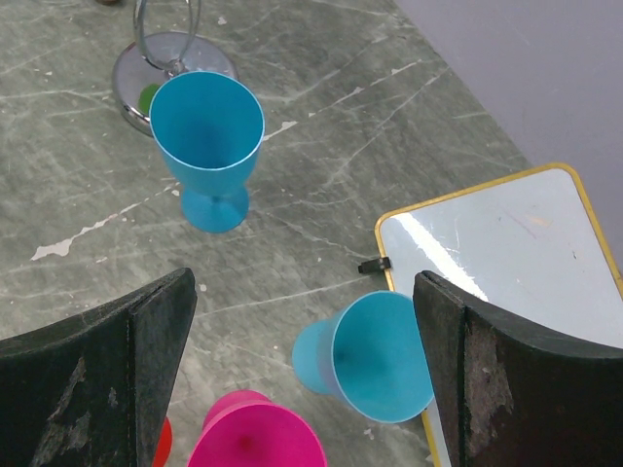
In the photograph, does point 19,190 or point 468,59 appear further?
point 468,59

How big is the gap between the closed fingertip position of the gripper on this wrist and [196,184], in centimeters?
18.1

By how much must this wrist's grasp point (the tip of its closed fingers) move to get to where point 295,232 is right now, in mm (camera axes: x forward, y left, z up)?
(295, 24, 15)

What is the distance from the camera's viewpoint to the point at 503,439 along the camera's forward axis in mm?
82

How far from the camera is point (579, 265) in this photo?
1.189ft

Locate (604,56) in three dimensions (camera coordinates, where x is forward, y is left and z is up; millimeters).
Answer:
(425, -321, 195)

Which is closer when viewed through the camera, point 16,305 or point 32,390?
point 32,390

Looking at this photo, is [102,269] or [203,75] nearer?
[203,75]

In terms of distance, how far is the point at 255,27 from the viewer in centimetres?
52.5

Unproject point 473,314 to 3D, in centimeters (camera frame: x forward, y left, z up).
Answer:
(9.7, -3.9, -2.1)

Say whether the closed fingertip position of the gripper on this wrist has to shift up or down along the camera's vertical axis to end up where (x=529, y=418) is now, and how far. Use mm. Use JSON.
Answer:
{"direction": "down", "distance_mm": 19}

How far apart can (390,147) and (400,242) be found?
6.03 inches

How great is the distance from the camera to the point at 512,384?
7.8 centimetres

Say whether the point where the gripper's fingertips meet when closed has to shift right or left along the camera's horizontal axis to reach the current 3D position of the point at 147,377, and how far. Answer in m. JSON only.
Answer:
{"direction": "left", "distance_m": 0.044}

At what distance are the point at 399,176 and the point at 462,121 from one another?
0.487 feet

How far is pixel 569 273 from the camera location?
0.364 metres

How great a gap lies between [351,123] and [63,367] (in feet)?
1.581

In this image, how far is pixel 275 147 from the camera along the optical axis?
18.64 inches

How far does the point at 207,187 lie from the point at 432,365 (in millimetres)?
229

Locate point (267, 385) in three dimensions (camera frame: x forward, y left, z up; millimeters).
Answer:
(385, 52, -157)

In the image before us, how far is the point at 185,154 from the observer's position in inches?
13.68

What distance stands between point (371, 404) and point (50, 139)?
0.423 m

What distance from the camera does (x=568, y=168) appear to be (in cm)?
37.9

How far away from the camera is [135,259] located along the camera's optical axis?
0.395m

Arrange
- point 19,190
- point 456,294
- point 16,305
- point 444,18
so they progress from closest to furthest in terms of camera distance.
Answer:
point 456,294 < point 16,305 < point 19,190 < point 444,18

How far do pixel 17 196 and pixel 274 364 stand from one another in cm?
31.5

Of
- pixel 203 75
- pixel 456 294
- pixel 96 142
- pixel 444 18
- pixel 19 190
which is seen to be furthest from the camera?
pixel 444 18
